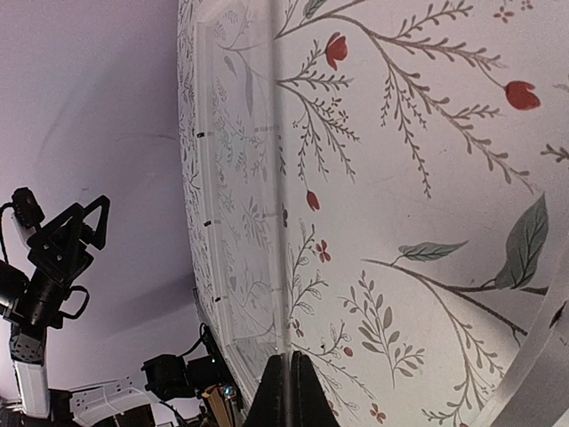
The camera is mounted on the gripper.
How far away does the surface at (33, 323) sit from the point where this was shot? 30.1 cm
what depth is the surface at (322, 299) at 16.2 cm
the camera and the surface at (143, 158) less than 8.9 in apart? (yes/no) no
